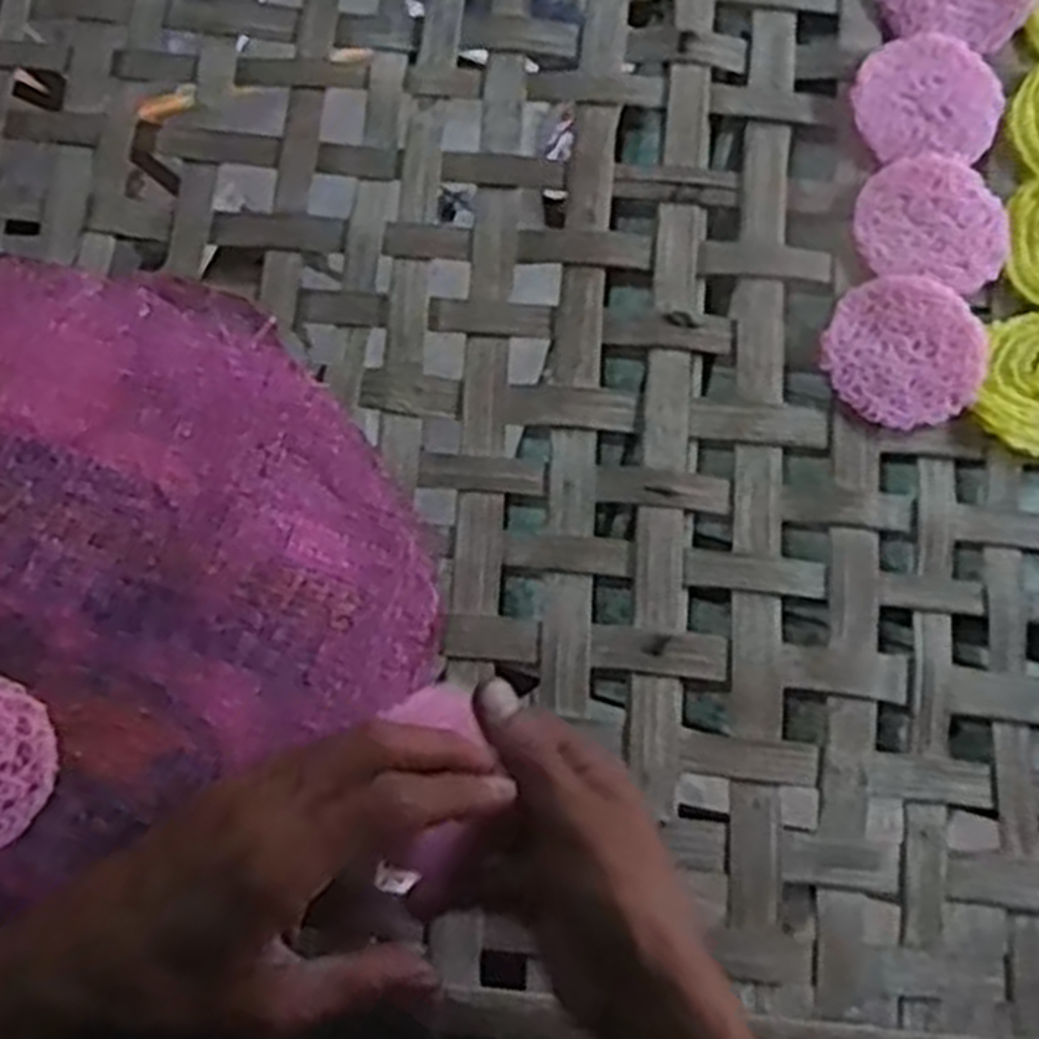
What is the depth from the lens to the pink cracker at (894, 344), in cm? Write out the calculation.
Edges: (820, 354), (988, 354)
Actual size across the view ≈ 8.5 cm
Size in the image = 988 − 820 = 168 px
Focal length ≈ 1090 px
Depth = focal length × actual size / size in the image = 1090 × 8.5 / 168 = 55.1 cm
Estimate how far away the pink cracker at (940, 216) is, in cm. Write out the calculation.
Edges: (852, 225), (1009, 225)
Actual size across the view ≈ 8.2 cm
Size in the image = 1009 − 852 = 157 px
Depth = focal length × actual size / size in the image = 1090 × 8.2 / 157 = 56.9 cm
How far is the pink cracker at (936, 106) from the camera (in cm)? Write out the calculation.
Edges: (849, 97), (1005, 97)
Actual size across the view ≈ 8.4 cm
Size in the image = 1005 − 849 = 156 px
Depth = focal length × actual size / size in the image = 1090 × 8.4 / 156 = 58.7 cm
